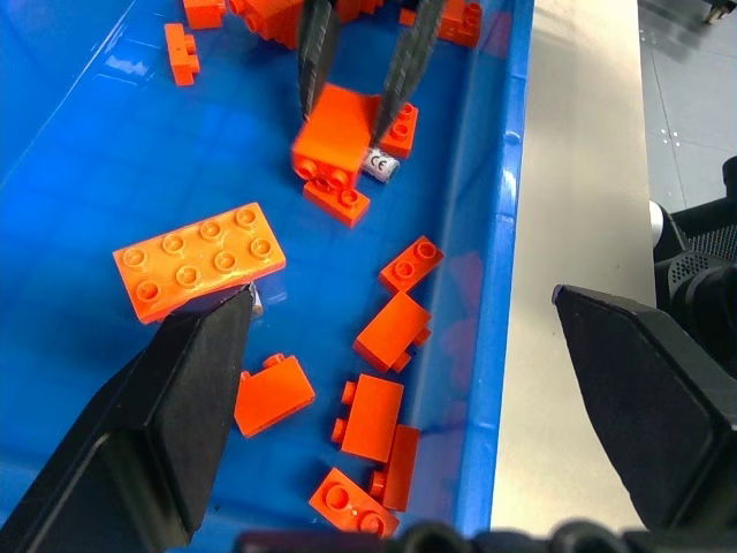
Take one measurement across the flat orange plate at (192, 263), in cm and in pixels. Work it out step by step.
Physical size ≈ 5.7 cm
Edge pixels: (127, 290), (272, 232)
Apparent size = √((272 − 127)² + (290 − 232)²) = 156 px
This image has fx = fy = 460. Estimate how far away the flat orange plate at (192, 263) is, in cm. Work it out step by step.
Depth = focal length × physical size / apparent size = 460 × 5.7 / 156 = 16.8 cm
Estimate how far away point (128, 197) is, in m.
0.20
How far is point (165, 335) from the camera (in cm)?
7.2
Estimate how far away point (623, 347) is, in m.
0.07
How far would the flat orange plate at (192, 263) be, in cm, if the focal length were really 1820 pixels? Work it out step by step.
Depth = focal length × physical size / apparent size = 1820 × 5.7 / 156 = 66.5 cm
